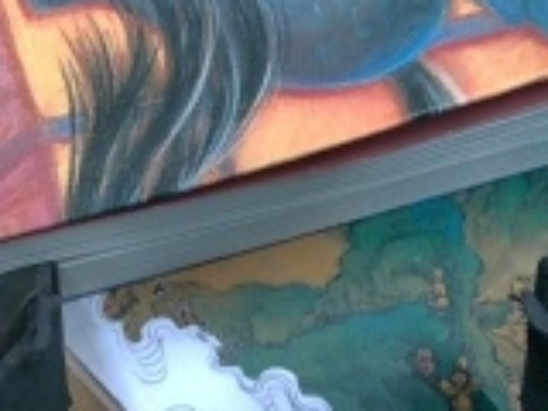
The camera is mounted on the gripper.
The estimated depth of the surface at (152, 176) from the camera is 0.085 metres.
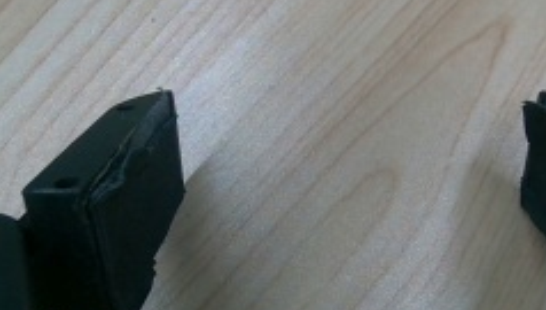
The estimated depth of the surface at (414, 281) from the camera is 0.094 metres.
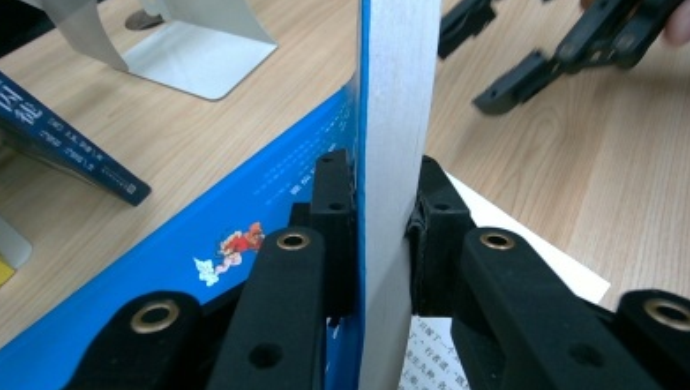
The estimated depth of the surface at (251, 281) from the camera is 0.064 metres.
